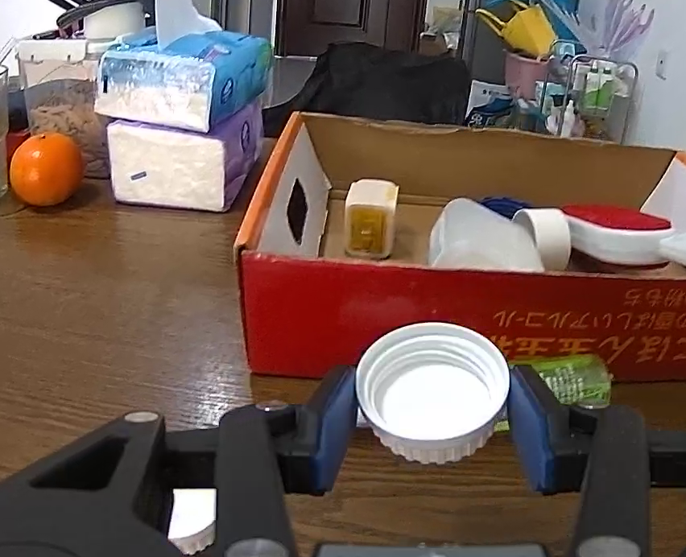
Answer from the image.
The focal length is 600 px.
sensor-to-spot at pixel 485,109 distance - 2691 mm
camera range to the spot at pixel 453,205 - 365 mm
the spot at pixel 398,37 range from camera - 4436 mm
